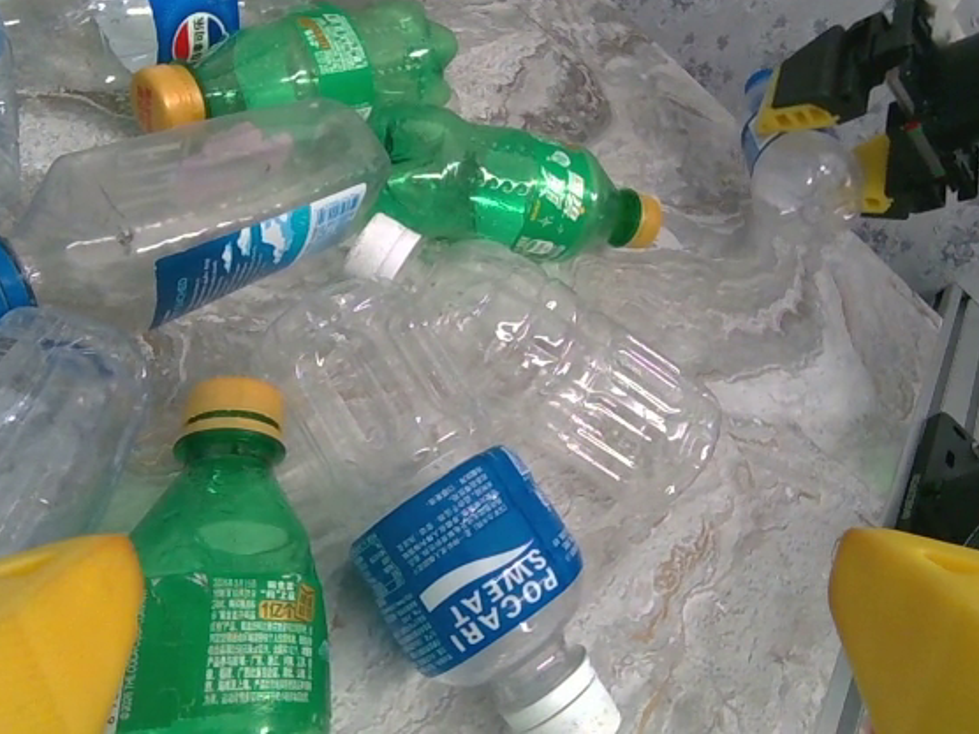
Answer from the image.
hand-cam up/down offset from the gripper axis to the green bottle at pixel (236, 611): 6.1 cm down.
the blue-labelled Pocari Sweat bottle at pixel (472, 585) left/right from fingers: 0.2 cm left.
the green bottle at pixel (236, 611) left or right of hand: Left.
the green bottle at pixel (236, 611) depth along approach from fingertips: 4.5 cm.
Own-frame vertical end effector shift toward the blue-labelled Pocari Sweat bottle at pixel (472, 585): Down.
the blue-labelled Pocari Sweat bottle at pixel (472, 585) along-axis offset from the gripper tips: 7.3 cm.
